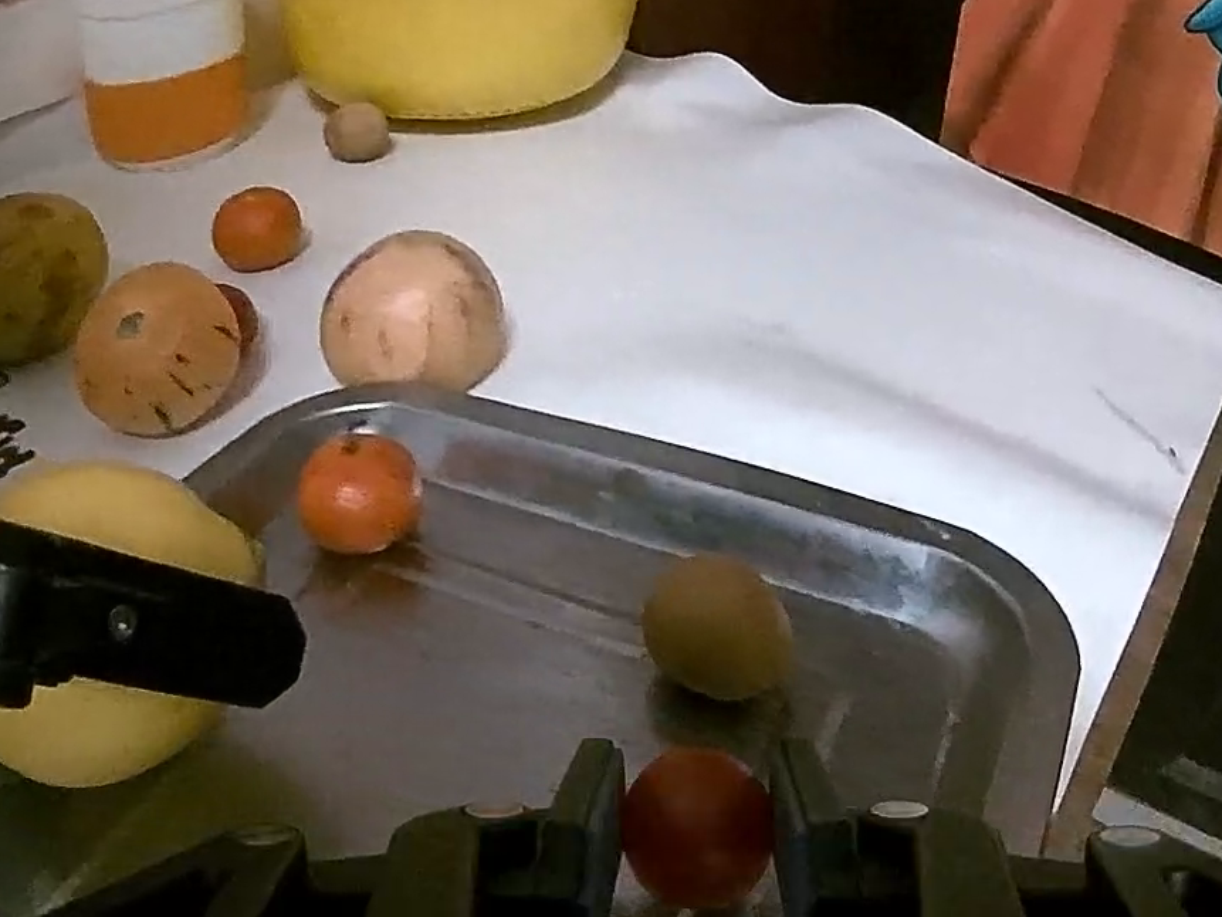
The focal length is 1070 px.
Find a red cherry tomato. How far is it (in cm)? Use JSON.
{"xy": [696, 812], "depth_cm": 13.1}
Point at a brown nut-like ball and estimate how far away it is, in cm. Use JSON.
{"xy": [356, 134], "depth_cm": 41.8}
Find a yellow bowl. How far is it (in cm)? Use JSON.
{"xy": [498, 24], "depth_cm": 41.0}
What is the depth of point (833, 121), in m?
0.506
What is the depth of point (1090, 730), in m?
0.213
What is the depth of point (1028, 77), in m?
0.678
